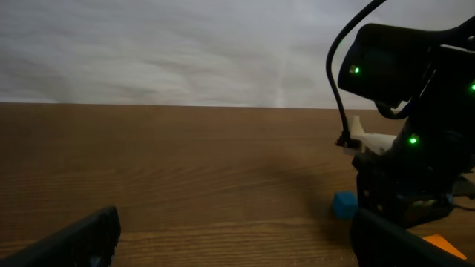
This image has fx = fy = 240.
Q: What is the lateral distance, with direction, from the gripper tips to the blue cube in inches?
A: Right by 5.8 inches.
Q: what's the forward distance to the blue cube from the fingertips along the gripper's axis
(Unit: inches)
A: 7.8 inches.
